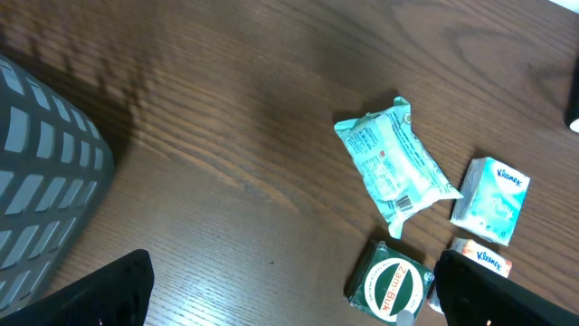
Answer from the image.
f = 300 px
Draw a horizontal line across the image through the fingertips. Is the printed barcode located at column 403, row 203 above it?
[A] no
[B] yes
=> B
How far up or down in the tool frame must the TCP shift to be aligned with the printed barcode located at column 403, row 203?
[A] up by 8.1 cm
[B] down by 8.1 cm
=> B
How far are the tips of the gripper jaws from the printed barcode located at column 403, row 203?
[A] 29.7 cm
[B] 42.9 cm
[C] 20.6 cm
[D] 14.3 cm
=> C
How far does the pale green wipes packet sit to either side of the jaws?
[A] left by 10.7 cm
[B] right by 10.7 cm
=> B
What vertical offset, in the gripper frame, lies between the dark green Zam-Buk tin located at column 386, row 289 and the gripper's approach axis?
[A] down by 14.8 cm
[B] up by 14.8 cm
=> A
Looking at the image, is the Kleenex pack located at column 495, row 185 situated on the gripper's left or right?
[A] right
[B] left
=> A
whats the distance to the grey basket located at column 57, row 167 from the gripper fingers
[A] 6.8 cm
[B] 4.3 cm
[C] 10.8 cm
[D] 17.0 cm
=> D
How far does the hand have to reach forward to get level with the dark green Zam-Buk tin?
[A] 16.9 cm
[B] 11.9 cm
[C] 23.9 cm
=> B
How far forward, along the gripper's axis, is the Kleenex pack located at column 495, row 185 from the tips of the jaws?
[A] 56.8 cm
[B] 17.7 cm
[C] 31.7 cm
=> B
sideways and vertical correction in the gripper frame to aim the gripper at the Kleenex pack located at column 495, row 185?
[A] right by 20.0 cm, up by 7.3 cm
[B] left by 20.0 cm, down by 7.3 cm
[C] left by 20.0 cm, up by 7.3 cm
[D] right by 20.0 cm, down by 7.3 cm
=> D
